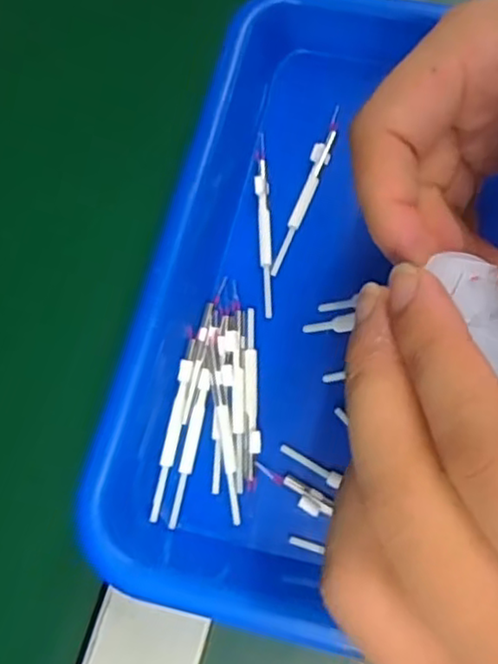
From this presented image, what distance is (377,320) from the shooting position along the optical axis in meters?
0.17

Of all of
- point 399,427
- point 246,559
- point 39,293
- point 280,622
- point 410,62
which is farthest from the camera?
point 39,293

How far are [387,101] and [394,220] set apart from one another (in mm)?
34

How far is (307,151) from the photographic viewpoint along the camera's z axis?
0.28 meters

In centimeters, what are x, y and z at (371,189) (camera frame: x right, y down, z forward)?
(3.4, -4.0, 17.9)

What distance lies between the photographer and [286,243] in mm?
276

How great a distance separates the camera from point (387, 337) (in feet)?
0.53

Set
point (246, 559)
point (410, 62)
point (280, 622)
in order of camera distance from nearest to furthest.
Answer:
point (410, 62) < point (280, 622) < point (246, 559)

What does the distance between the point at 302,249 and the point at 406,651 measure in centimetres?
16.1

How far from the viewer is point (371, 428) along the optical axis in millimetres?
155

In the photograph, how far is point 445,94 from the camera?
0.565 feet

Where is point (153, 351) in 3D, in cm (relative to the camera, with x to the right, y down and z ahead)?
(-3.7, 0.6, 27.3)

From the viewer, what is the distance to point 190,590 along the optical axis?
0.788 ft

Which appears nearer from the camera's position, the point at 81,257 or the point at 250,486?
the point at 250,486

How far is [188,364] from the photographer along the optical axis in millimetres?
264

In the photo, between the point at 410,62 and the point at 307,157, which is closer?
the point at 410,62

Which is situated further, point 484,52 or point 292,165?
point 292,165

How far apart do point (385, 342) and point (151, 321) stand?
0.14 metres

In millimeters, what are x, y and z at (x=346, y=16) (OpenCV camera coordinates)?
(43, -139, 270)

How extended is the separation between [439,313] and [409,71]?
73mm

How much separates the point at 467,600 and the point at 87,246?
768 mm

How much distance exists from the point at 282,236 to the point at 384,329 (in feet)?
0.40

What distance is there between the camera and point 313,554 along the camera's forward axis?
0.843ft
